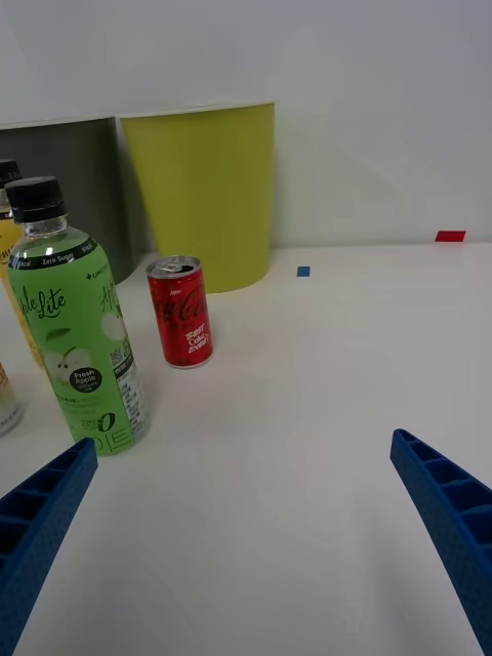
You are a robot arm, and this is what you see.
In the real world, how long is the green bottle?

205mm

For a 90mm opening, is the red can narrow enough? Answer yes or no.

Yes

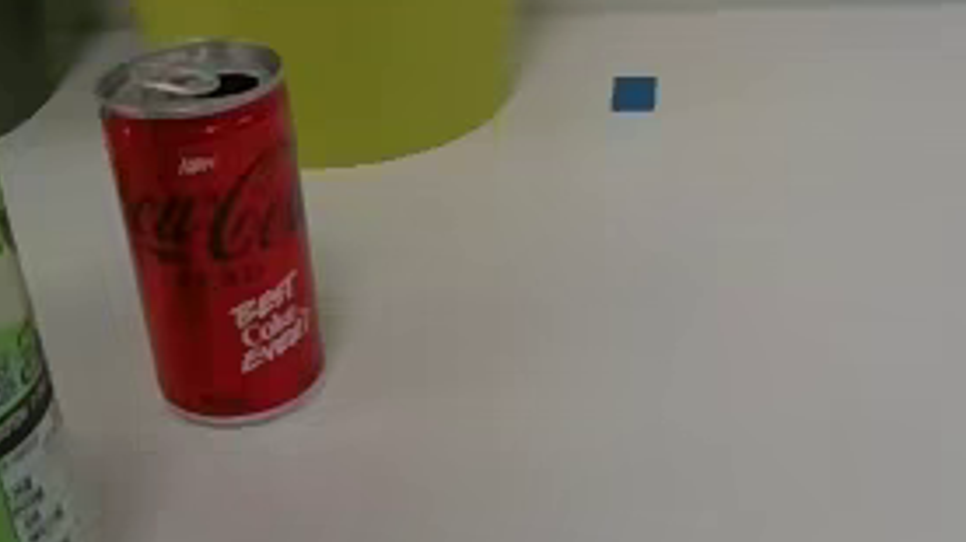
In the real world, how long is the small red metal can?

109mm

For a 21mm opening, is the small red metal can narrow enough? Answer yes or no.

No

